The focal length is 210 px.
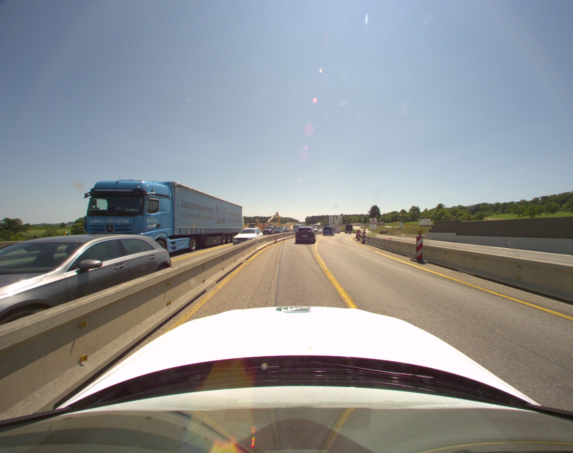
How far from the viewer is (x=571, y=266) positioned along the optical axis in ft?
14.9

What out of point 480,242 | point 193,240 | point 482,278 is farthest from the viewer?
point 480,242

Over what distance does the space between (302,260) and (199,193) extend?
9.10m

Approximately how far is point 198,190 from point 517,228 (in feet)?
163

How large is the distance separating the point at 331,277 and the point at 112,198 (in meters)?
10.6

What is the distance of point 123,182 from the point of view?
31.5ft

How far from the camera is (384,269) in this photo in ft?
25.5

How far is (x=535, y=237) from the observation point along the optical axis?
33.3m

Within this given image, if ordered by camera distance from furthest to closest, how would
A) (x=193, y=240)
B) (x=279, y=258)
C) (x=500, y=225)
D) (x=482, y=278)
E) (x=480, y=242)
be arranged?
1. (x=480, y=242)
2. (x=500, y=225)
3. (x=193, y=240)
4. (x=279, y=258)
5. (x=482, y=278)

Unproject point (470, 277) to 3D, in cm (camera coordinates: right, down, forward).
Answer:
(573, 164, 682)

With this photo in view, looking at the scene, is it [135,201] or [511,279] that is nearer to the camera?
[511,279]

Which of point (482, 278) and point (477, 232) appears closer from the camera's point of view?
point (482, 278)

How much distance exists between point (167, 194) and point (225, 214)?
8718 millimetres

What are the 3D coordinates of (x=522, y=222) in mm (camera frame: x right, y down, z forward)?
(38290, -431, 35351)

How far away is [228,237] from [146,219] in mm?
11723

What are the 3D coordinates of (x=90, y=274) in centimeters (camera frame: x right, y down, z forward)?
(-310, 76, 333)

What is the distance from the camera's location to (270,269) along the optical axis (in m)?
7.67

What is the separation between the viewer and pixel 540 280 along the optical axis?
17.0ft

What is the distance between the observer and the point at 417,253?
1004 cm

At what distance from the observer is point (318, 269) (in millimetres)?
7608

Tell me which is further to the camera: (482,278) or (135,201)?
(135,201)

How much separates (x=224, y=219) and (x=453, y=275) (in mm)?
16731

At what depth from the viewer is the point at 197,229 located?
46.9ft
